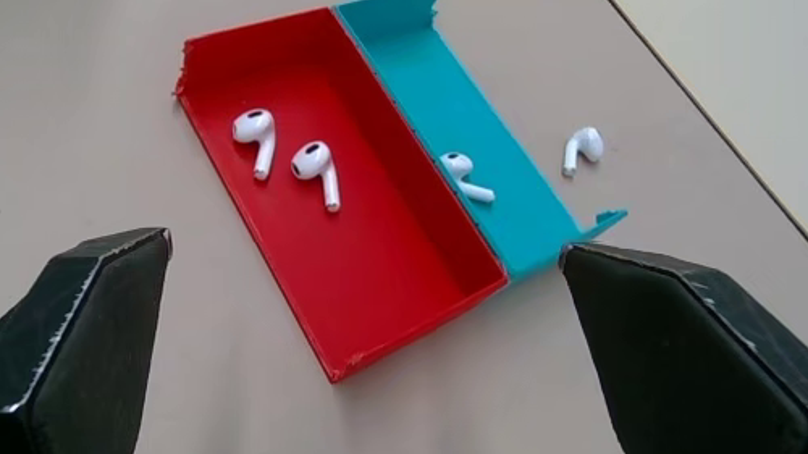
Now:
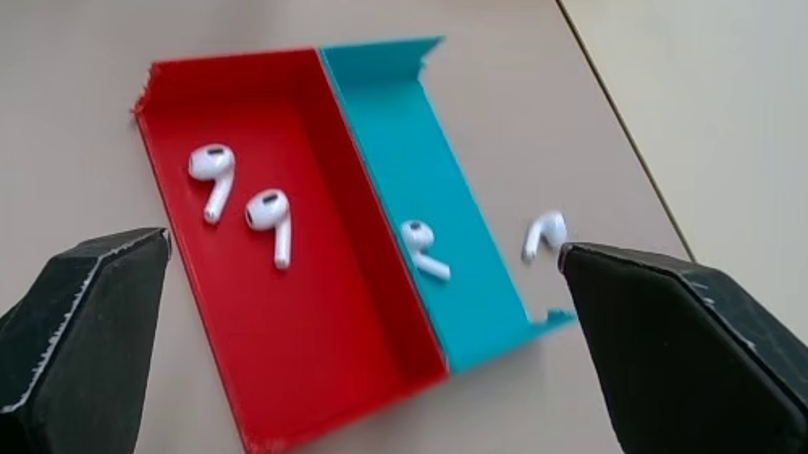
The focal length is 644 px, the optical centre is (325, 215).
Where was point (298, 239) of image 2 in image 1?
[344, 183]
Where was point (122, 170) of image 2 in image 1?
[173, 145]
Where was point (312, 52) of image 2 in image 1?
[327, 10]
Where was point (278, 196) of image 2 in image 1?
[319, 146]
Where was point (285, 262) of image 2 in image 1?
[335, 205]
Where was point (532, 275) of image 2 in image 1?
[575, 187]
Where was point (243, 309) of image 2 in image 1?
[304, 250]
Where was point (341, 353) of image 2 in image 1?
[402, 278]
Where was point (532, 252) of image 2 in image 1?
[572, 168]
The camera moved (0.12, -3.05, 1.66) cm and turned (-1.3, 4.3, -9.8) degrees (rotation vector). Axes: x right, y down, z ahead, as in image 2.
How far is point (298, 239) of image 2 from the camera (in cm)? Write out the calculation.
Same point in image 1: (344, 183)
Lens distortion: small
Without the rotation = (344, 183) rotated by (1.3, -4.3, 9.8) degrees = (302, 168)
Parallax in y = 168 - 239 = -71 px
Pixels from centre = 168 - 215 = -47 px
Depth = (focal length * move down - pixels from centre * move ahead) / parallax = (644 * (-3.05) - (-47) * 1.66) / (-71) = (-1964.2 - (-78.02)) / (-71) = -1886.18 / (-71) = 26.6 cm
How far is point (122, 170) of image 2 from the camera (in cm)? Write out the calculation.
Same point in image 1: (173, 145)
Lens distortion: small
Without the rotation = (173, 145) rotated by (1.3, -4.3, 9.8) degrees = (136, 99)
Parallax in y = 99 - 170 = -71 px
Pixels from centre = 99 - 215 = -116 px
Depth = (focal length * move down - pixels from centre * move ahead) / parallax = (644 * (-3.05) - (-116) * 1.66) / (-71) = (-1964.2 - (-192.56)) / (-71) = -1771.64 / (-71) = 25.0 cm
